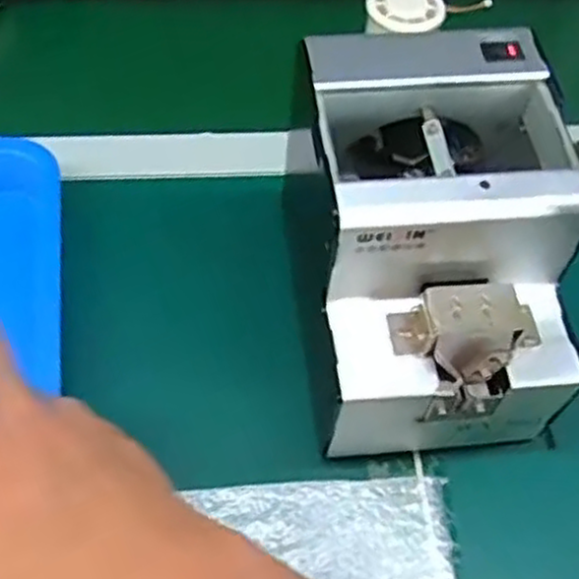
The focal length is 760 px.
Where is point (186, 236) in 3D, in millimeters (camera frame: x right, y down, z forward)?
(-71, -36, 526)

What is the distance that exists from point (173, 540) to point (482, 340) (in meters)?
0.171

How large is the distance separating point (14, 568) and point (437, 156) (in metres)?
0.265

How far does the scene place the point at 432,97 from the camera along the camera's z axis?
0.400 metres

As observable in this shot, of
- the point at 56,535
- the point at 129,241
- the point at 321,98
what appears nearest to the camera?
the point at 56,535

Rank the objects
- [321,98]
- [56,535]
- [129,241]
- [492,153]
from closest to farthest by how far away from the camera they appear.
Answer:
[56,535]
[321,98]
[492,153]
[129,241]

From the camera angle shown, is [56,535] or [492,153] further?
[492,153]

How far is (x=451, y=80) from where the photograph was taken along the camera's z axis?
1.294ft

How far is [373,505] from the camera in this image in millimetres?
412

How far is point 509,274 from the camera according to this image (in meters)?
0.410

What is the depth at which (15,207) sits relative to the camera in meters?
0.493

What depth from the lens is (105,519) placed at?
29.0 centimetres

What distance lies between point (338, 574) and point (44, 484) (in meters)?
0.173

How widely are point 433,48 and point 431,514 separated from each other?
248mm

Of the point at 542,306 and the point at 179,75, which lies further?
the point at 179,75

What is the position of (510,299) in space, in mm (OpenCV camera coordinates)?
(107, 5, 374)

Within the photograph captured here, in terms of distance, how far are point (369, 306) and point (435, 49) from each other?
0.141m

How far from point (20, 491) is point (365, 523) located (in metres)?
0.194

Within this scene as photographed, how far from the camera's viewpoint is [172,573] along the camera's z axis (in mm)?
290

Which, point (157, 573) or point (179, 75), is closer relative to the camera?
point (157, 573)

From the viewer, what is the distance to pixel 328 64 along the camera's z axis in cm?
39.3

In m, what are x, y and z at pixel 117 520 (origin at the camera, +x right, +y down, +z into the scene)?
(-0.067, 0.090, 0.291)

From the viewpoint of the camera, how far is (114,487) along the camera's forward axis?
299mm
